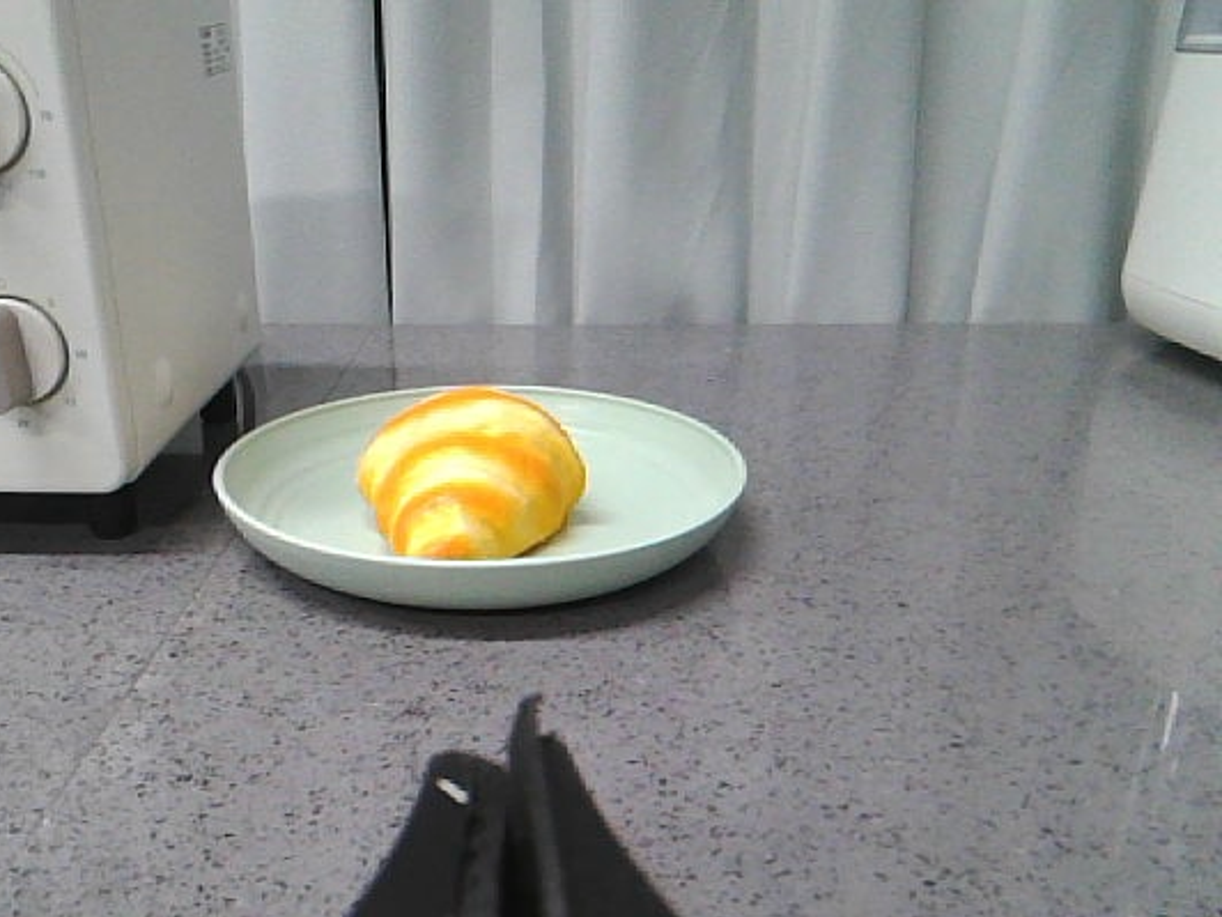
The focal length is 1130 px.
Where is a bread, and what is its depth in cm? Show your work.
Location: (469, 472)
Edges: (357, 473), (586, 473)
Span in pixels = 586 − 357 = 229 px
Actual span ≈ 8.4 cm
Depth = focal length × actual span / span in pixels = 1130 × 8.4 / 229 = 41.4 cm
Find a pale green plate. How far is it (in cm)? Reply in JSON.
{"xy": [671, 472], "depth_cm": 45.9}
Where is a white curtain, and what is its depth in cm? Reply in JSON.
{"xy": [720, 164], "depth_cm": 71.5}
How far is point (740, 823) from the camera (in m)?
0.269
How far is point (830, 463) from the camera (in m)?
0.500
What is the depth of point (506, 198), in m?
0.726
